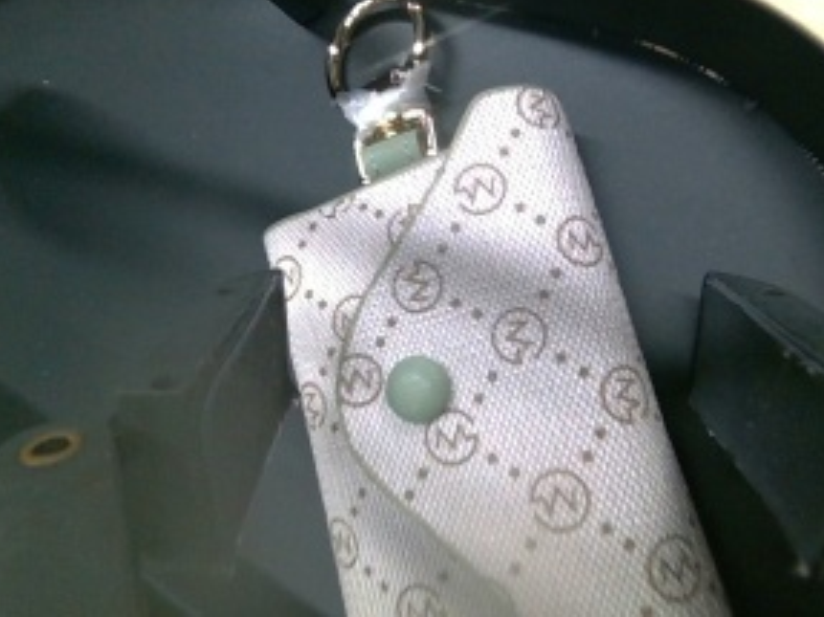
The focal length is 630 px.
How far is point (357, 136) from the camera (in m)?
0.131
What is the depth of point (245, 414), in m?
0.079
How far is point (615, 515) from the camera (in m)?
0.088
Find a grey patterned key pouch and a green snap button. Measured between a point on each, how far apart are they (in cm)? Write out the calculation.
Grey patterned key pouch: pixel (509, 509), depth ≈ 9.2 cm
Green snap button: pixel (417, 383), depth ≈ 9.6 cm
Gap in the image plane ≈ 2.2 cm
Depth gap = 9.6 - 9.2 = 0.4 cm
Straight-line distance = √(gap in the image plane² + depth gap²) = √(2.2² + 0.4²) = 2.2 cm
